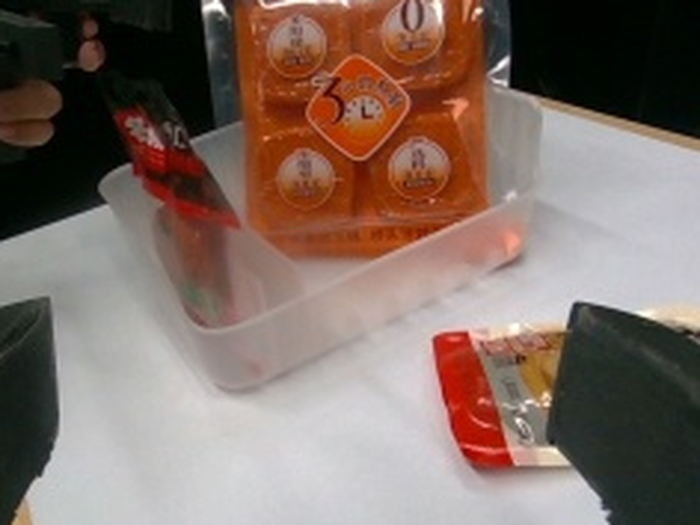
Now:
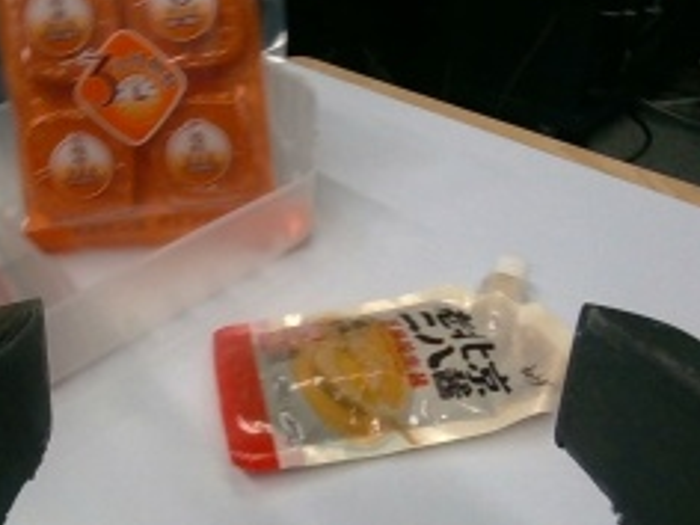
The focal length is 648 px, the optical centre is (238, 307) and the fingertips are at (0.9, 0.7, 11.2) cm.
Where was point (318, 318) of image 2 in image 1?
[542, 329]
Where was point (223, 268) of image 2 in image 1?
[438, 279]
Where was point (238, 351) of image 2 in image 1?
[460, 355]
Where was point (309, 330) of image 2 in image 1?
[534, 340]
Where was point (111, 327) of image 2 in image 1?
[330, 328]
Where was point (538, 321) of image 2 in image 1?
out of view
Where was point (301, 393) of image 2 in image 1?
[531, 396]
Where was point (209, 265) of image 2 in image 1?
[423, 276]
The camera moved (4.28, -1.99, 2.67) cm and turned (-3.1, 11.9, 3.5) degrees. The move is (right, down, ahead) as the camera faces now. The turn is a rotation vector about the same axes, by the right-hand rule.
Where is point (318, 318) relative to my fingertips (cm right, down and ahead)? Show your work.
Same point in image 1: (542, 329)
Lens distortion: small
Corrected for the turn = (542, 329) rotated by (3.1, -11.9, -3.5) degrees = (390, 280)
Shift in x = 390 - 318 = 72 px
Pixels from centre = 390 - 238 = 152 px
Depth = (focal length × move right - pixels from centre × move ahead) / shift = (648 × 4.28 - 152 × 2.67) / 72 = (2773.44 - 405.84) / 72 = 2367.6 / 72 = 32.9 cm
Right of the camera = (x - centre x) × depth / focal length = (318 - 238) × 32.9 / 648 = 4.1 cm
Down from the camera = (y - centre y) × depth / focal length = (318 - 307) × 32.9 / 648 = 0.6 cm
Offset = (right, down, depth) - fingertips = (4.1, 0.6, 32.9) - (0.9, 0.7, 11.2) = (3.2, -0.1, 21.7) cm
Between the fingers? no
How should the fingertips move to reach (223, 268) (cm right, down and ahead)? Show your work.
Same point in image 1: (438, 279)
Lens distortion: small
Corrected for the turn = (438, 279) rotated by (3.1, -11.9, -3.5) degrees = (295, 238)
Shift in x = 295 - 223 = 72 px
Pixels from centre = 295 - 238 = 57 px
Depth = (focal length × move right - pixels from centre × move ahead) / shift = (648 × 4.28 - 57 × 2.67) / 72 = (2773.44 - 152.19) / 72 = 2621.25 / 72 = 36.4 cm
Right of the camera = (x - centre x) × depth / focal length = (223 - 238) × 36.4 / 648 = -0.8 cm
Down from the camera = (y - centre y) × depth / focal length = (268 - 307) × 36.4 / 648 = -2.2 cm
Offset = (right, down, depth) - fingertips = (-0.8, -2.2, 36.4) - (0.9, 0.7, 11.2) = (-1.7, -2.9, 25.2) cm
Between the fingers? no
